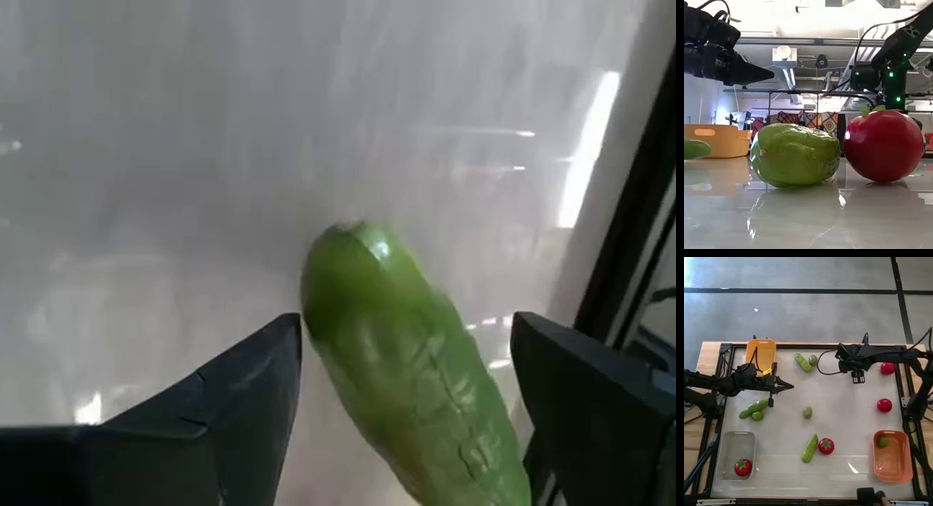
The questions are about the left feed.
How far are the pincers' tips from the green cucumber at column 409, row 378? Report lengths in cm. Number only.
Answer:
1.3
